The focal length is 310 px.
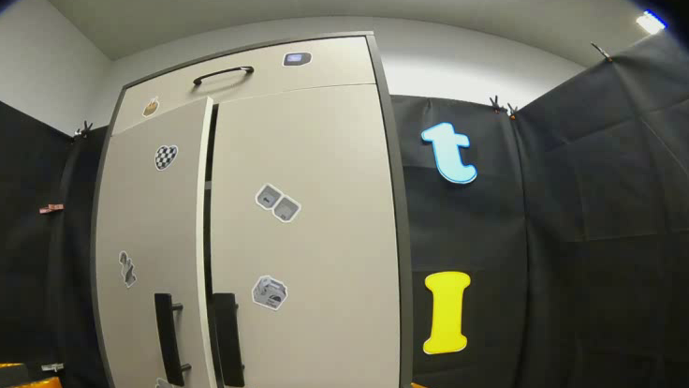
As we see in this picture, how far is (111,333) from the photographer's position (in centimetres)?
31.1

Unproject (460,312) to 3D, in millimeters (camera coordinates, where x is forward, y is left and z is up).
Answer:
(861, -391, -420)

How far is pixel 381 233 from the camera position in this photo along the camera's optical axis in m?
0.366

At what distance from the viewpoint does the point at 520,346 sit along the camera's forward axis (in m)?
0.804

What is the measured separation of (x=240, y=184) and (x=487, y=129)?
106.1 centimetres

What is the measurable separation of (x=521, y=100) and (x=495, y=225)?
2.706 ft

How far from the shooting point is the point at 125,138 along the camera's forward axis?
0.398 m

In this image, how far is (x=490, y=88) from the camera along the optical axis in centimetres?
128.3

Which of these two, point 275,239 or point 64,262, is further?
point 64,262

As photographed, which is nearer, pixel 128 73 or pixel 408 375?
pixel 408 375

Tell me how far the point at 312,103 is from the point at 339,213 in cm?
19.3

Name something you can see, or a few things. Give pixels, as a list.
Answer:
- plain white wall (30,52)

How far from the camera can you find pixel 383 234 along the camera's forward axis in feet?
1.200

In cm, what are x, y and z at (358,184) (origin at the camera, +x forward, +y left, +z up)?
(38.6, -1.8, 1.5)

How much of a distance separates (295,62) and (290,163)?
23.7cm

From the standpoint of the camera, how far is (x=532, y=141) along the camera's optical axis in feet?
3.320

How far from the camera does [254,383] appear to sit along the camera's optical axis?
303 millimetres

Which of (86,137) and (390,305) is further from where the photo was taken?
(86,137)
